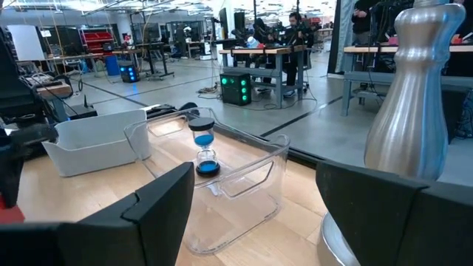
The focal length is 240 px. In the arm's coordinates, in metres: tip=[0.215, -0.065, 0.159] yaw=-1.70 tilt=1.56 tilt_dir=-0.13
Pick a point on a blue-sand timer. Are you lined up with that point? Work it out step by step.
Blue-sand timer: at (201, 125)
Going straight down, the gripper lands: below the image
Gap right in the image ≈ -0.075 m
Gap up in the image ≈ 0.287 m
Image right, in the arm's axes = (cos(yaw), sin(yaw)) = (cos(-1.70), sin(-1.70)) = (-0.129, -0.992)
Image up, in the arm's axes = (-sin(yaw), cos(yaw)) = (0.992, -0.129)
Move = gap right * image right + gap up * image up = -0.075 * (-0.129, -0.992) + 0.287 * (0.992, -0.129) = (0.294, 0.037) m
Target = tip + move = (0.215, -0.065) + (0.294, 0.037) = (0.509, -0.028) m
Distance to move = sqrt(0.294^2 + 0.037^2) = 0.296 m
Lined up (within 0.02 m)? 0.296 >= 0.02, so no
